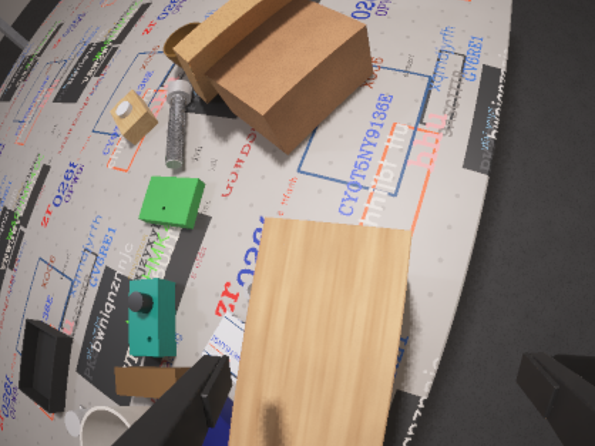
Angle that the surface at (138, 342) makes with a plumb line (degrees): 90°
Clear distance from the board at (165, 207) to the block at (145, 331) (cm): 5.6 cm
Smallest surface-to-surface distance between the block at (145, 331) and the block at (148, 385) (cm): 1.0 cm
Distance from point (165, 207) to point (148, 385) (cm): 17.7 cm
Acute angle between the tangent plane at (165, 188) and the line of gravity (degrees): 90°
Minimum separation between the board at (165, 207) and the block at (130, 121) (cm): 7.7 cm
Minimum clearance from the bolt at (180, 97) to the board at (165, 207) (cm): 1.1 cm
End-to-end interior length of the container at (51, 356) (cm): 9.4 cm
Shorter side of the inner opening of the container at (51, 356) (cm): 7.6 cm
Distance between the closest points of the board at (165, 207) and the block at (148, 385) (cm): 13.6 cm
